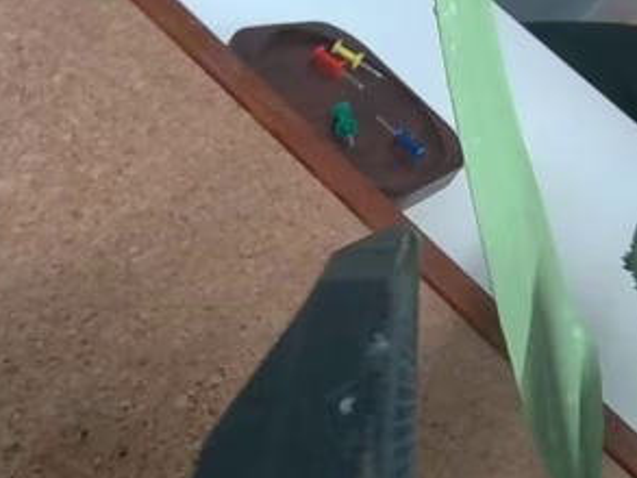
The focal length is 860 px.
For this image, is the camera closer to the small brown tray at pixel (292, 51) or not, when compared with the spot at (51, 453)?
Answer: no
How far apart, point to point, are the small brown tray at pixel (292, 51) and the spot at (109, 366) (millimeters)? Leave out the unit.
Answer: 183
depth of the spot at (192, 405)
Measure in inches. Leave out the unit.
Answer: 7.5
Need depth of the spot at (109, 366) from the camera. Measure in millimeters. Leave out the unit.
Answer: 187
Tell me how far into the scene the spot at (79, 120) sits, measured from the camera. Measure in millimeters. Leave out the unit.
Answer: 236
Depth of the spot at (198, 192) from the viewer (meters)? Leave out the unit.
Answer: 0.241
